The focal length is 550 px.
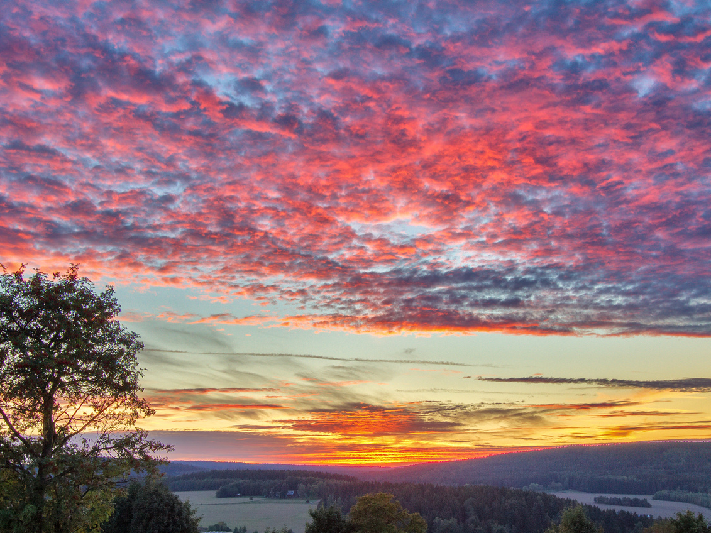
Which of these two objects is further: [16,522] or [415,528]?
[415,528]

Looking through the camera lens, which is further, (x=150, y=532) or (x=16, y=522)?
(x=150, y=532)

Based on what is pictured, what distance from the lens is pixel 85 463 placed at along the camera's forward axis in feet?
56.8

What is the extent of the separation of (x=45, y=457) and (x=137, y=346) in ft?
14.5

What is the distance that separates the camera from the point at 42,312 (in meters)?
18.3

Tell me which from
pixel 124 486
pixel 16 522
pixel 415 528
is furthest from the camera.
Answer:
pixel 415 528

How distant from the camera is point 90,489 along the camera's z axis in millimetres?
17603

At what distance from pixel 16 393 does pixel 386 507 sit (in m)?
44.2

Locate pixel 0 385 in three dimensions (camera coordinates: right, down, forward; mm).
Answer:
(-11618, 3916, 17738)

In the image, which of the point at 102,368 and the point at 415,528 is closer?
the point at 102,368

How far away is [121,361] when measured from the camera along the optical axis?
18944 millimetres

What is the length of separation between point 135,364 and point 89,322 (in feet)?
7.04

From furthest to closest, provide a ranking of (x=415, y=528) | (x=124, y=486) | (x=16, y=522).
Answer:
(x=415, y=528)
(x=124, y=486)
(x=16, y=522)

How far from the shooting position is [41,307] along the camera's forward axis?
60.3 feet

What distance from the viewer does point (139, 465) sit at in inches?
712

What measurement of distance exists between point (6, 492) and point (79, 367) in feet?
13.7

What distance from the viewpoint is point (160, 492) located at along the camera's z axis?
57.6 meters

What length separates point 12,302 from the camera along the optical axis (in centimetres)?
1817

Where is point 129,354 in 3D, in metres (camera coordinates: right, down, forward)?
(-7.98, 3.14, 19.20)

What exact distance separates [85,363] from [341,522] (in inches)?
1833

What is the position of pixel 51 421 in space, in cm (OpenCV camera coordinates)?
(-1027, 526, 1833)

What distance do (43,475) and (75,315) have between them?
5186 mm

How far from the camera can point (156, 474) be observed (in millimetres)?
18144
